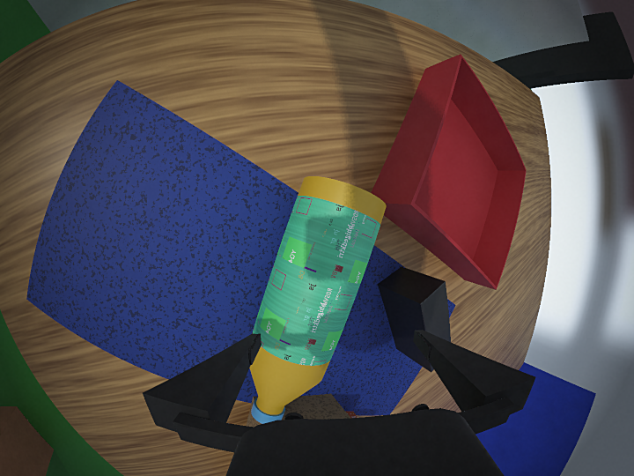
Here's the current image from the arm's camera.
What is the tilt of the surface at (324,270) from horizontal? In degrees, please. ~23°
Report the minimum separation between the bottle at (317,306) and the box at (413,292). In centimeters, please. ~6.0 cm
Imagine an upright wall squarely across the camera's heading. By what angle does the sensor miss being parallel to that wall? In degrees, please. ~64°
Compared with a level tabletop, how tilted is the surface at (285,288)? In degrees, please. ~58°
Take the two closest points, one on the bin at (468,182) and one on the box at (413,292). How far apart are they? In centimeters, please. ~3.7 cm
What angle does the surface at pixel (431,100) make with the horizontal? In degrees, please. ~90°
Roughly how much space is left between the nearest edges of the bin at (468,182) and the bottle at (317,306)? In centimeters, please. ~1.6 cm
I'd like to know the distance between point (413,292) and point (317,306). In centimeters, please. ~11.5 cm
